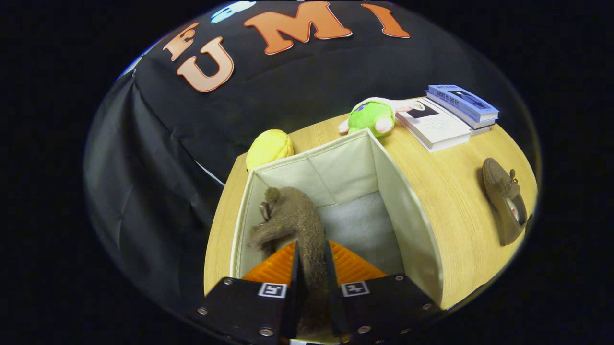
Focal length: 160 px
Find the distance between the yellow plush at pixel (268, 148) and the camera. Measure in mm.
Approximately 430 mm.
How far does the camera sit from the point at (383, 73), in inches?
Approximately 18.5 in.
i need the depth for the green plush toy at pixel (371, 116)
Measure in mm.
Approximately 326 mm.
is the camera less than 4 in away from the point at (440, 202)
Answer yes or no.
No.
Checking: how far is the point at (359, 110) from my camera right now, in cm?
Approximately 35.4 cm.
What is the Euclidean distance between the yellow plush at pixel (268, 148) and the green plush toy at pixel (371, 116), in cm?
Approximately 29.3 cm.
